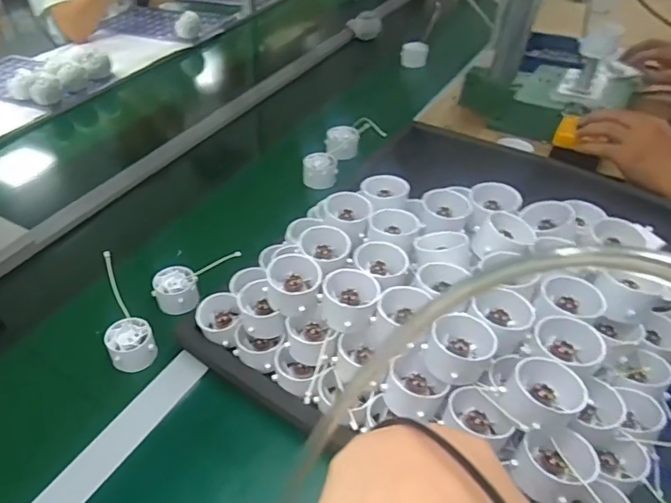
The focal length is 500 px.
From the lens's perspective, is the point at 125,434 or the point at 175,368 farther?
the point at 175,368

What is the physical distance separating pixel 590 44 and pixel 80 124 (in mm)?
998

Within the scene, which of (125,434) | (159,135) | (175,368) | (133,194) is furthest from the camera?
(159,135)

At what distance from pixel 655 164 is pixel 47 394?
88.1 centimetres

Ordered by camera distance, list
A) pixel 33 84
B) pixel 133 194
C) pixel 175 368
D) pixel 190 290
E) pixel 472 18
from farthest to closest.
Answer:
1. pixel 472 18
2. pixel 33 84
3. pixel 133 194
4. pixel 190 290
5. pixel 175 368

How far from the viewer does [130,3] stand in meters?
1.50

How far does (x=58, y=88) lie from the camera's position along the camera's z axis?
0.98m

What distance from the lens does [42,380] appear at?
59.1 cm

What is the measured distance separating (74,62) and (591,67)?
0.97m

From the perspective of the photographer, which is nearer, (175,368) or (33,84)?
(175,368)

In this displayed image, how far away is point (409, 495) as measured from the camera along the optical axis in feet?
0.47

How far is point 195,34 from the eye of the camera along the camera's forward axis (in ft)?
4.20

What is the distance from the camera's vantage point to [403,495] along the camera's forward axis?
0.14 metres

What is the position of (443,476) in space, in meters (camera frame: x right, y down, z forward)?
(0.030, 0.066, 0.149)

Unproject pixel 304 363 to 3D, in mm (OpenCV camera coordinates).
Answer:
(-32, 109, 477)

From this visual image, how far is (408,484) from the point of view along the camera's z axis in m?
0.15

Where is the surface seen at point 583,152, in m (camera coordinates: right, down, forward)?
(0.347, -0.137, 0.822)

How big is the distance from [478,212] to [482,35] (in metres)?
0.68

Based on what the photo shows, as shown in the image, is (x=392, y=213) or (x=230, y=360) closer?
(x=230, y=360)

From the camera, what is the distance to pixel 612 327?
50.5 cm

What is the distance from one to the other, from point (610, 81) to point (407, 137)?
0.40m

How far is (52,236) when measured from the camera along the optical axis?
0.68 meters
